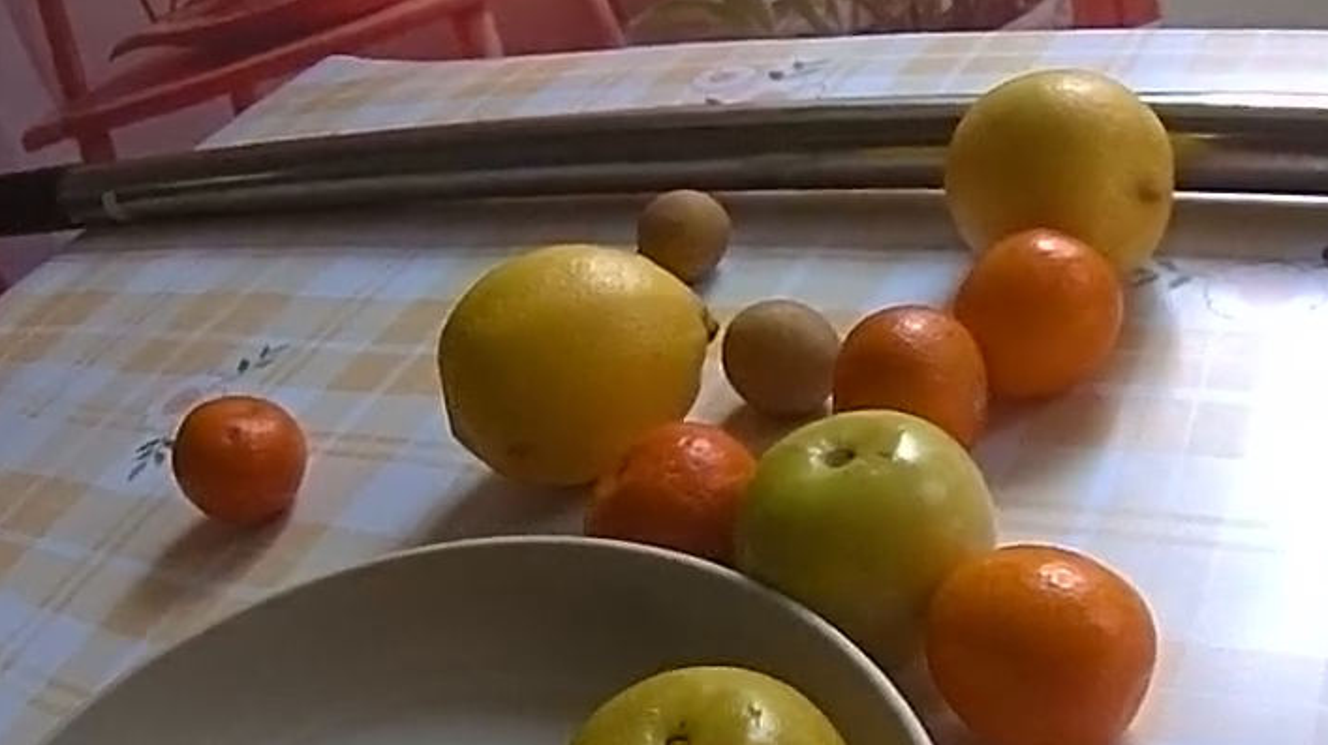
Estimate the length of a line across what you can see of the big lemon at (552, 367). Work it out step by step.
True span ≈ 6.2 cm
Endpoints: (456, 437), (677, 278)
Span in pixels = √((677 − 456)² + (437 − 278)²) = 272 px
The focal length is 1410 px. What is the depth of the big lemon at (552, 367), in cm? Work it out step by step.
Distance from the camera = focal length × true span / span in pixels = 1410 × 6.2 / 272 = 32.1 cm
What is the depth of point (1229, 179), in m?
0.365
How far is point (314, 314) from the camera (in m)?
0.446
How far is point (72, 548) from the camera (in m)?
0.364
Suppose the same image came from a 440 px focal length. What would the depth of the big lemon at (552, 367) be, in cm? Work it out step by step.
Distance from the camera = focal length × true span / span in pixels = 440 × 6.2 / 272 = 10.0 cm
